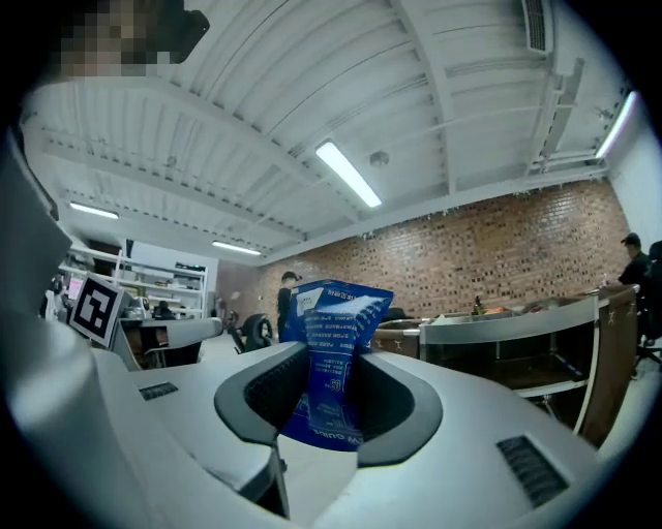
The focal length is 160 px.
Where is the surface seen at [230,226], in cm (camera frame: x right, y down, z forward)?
(-317.8, -146.2, 492.9)

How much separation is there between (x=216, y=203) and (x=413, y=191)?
189.99 inches

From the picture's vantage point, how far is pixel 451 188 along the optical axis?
2496mm

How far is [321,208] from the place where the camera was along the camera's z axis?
398.4 centimetres

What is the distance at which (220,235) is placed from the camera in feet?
18.132

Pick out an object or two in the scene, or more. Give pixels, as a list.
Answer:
- blue printed packet [332, 361]

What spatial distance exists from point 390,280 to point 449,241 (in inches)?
59.16

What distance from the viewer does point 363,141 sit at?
2.033 m

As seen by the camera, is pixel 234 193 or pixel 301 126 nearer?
pixel 301 126

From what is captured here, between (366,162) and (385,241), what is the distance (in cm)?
182.4

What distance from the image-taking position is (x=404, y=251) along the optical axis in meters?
3.219

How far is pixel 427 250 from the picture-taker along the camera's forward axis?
2896 mm

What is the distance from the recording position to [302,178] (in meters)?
2.616

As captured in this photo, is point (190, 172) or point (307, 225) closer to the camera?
point (190, 172)

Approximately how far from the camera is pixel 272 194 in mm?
3476

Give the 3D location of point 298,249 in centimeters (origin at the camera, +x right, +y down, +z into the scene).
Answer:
(-83.7, -69.2, 562.2)

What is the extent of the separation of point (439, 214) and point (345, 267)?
2586mm

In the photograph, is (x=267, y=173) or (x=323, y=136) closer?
(x=323, y=136)
